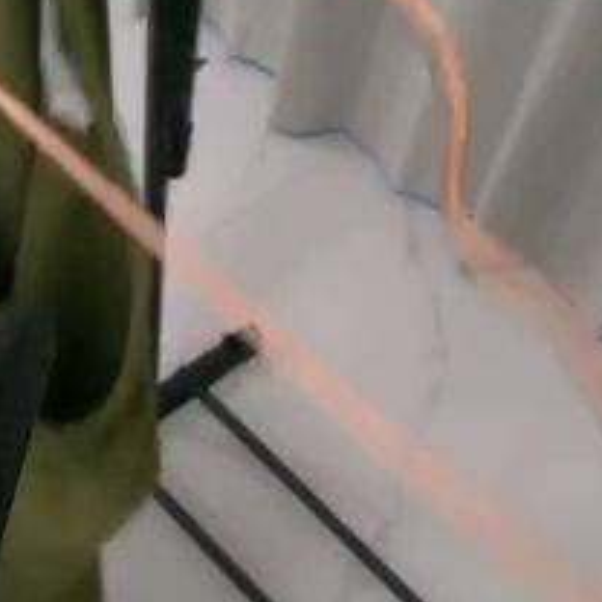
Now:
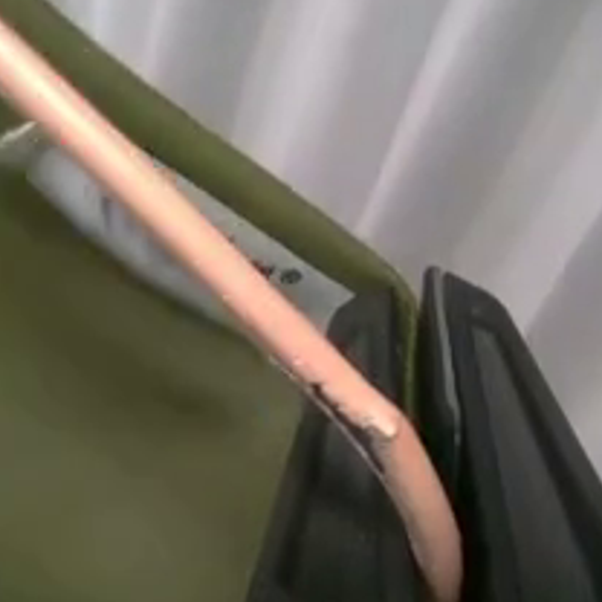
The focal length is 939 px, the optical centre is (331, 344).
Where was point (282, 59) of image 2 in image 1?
out of view
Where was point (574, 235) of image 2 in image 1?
out of view
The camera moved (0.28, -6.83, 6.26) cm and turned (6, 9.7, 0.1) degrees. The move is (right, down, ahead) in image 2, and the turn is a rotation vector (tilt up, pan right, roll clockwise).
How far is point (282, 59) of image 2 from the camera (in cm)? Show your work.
Same point in image 1: out of view, so can't triangulate
Estimated depth ≈ 126.7 cm
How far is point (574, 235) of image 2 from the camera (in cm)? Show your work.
Same point in image 1: out of view, so can't triangulate
Estimated depth ≈ 110.7 cm
